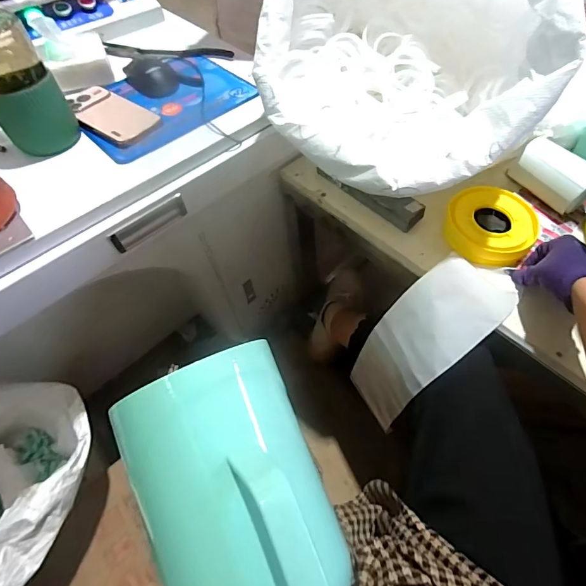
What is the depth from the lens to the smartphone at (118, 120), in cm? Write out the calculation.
Edges: (66, 95), (146, 134)
True span parallel to the image plane ≈ 13.5 cm
Span in pixels = sqrt((146 - 66)^2 + (134 - 95)^2) = 89 px
Focal length ≈ 390 px
Depth = focal length * true span / span in pixels = 390 * 13.5 / 89 = 59.2 cm
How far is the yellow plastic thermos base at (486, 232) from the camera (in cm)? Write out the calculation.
Edges: (443, 227), (540, 227)
True span parallel to the image plane ≈ 14.9 cm
Span in pixels = 540 - 443 = 97 px
Depth = focal length * true span / span in pixels = 390 * 14.9 / 97 = 59.9 cm
